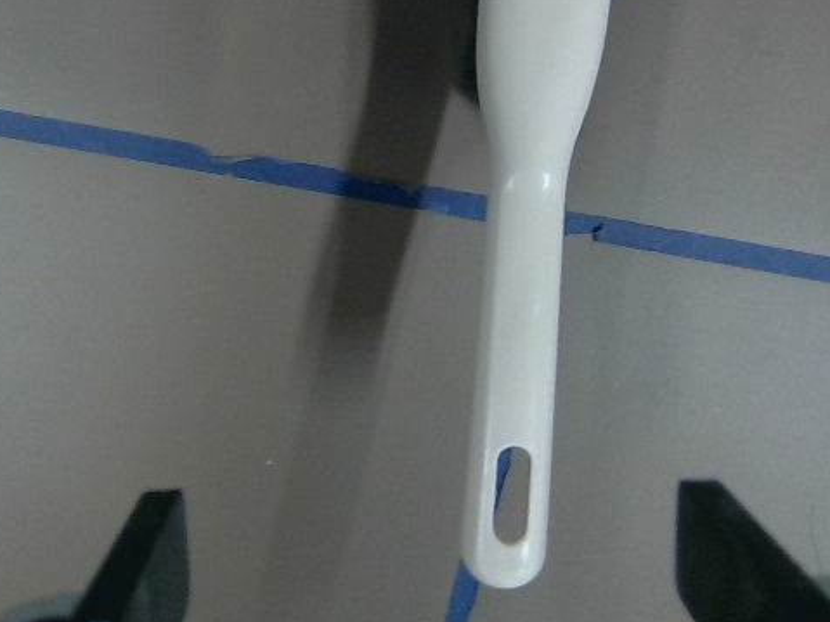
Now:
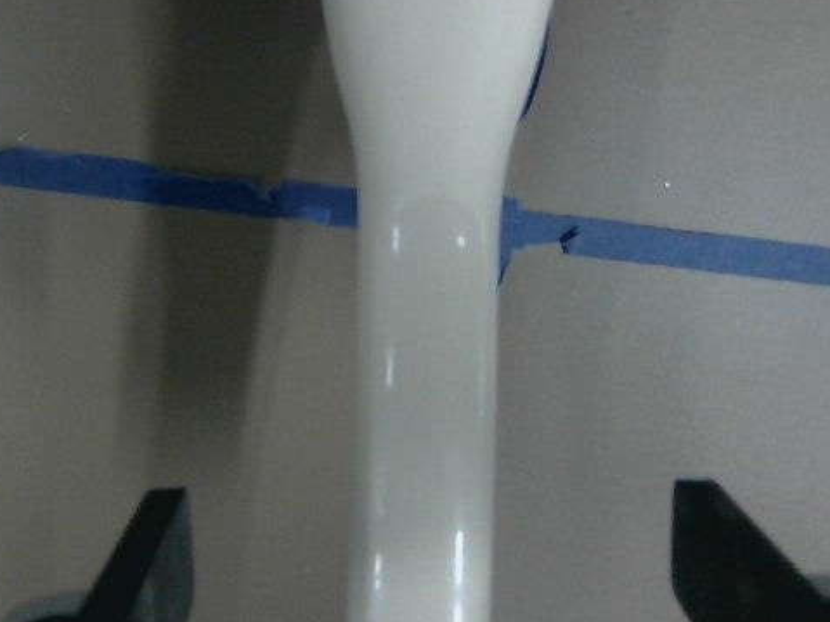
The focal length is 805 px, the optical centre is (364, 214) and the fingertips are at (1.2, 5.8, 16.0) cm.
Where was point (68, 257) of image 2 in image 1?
[283, 228]
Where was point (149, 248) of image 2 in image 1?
[334, 225]
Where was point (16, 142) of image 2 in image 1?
[263, 153]
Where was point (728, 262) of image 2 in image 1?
[699, 252]
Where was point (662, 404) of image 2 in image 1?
[657, 350]
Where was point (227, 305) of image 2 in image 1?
[378, 266]
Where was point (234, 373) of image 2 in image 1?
[377, 315]
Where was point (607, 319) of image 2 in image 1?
[621, 288]
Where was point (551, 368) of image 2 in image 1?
[584, 319]
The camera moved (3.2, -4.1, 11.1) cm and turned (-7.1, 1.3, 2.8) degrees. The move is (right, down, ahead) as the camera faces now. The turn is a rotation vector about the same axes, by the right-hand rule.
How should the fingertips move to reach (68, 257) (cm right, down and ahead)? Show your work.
Same point in image 1: (283, 228)
Lens distortion: small
With the camera's turn undone = (283, 228) rotated by (7.1, -1.3, -2.8) degrees = (262, 132)
Disparity in x = 262 - 68 = 194 px
Pixels from centre = 262 - 364 = -102 px
Depth = (focal length * move right - pixels from centre * move ahead) / disparity = (805 * 3.2 - (-102) * 11.1) / 194 = (2576 - (-1132.2)) / 194 = 3708.2 / 194 = 19.1 cm
Right of the camera = (x - centre x) * depth / focal length = (68 - 364) * 19.1 / 805 = -7.0 cm
Down from the camera = (y - centre y) * depth / focal length = (257 - 214) * 19.1 / 805 = 1.0 cm
From the fingertips = (right, down, depth) - fingertips = (-7.0, 1.0, 19.1) - (1.2, 5.8, 16.0) = (-8.2, -4.8, 3.1) cm
Between the fingers? no
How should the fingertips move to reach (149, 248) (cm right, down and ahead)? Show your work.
Same point in image 1: (334, 225)
Lens distortion: small
With the camera's turn undone = (334, 225) rotated by (7.1, -1.3, -2.8) degrees = (314, 127)
Disparity in x = 314 - 149 = 165 px
Pixels from centre = 314 - 364 = -50 px
Depth = (focal length * move right - pixels from centre * move ahead) / disparity = (805 * 3.2 - (-50) * 11.1) / 165 = (2576 - (-555)) / 165 = 3131 / 165 = 19.0 cm
Right of the camera = (x - centre x) * depth / focal length = (149 - 364) * 19.0 / 805 = -5.1 cm
Down from the camera = (y - centre y) * depth / focal length = (248 - 214) * 19.0 / 805 = 0.8 cm
From the fingertips = (right, down, depth) - fingertips = (-5.1, 0.8, 19.0) - (1.2, 5.8, 16.0) = (-6.3, -5.0, 3.0) cm
Between the fingers? no
